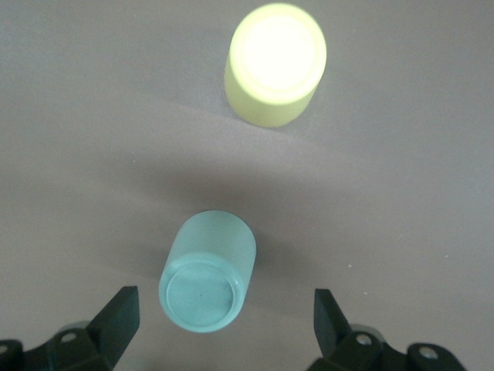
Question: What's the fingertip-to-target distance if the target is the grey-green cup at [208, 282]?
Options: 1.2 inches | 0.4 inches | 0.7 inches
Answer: 1.2 inches

